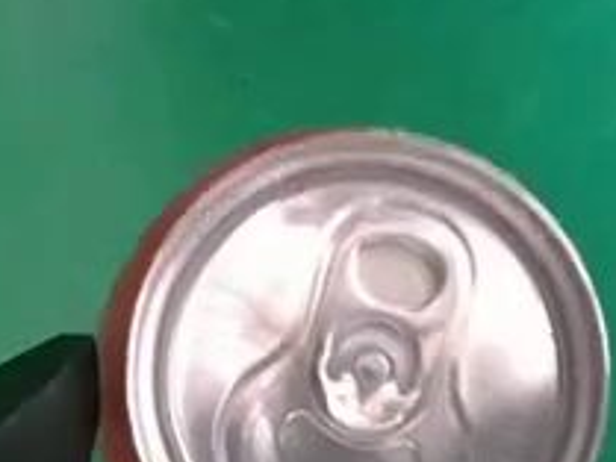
For this image, determine the depth of the spot at pixel (496,160).
240 mm

Tell me: the red can at pixel (366,375) or the spot at pixel (57,275), which is nearer the camera?
the red can at pixel (366,375)

Between the spot at pixel (81,130) and the spot at pixel (331,431), which is nearer the lens?
the spot at pixel (331,431)

Estimate the camera's range to the spot at pixel (529,25).
247 mm

Which has more distance from the camera: the spot at pixel (81,386) or the spot at pixel (558,7)?
the spot at pixel (558,7)

Could you tell me how far apart the red can at pixel (366,375) and the spot at pixel (81,386) really are?
31 mm

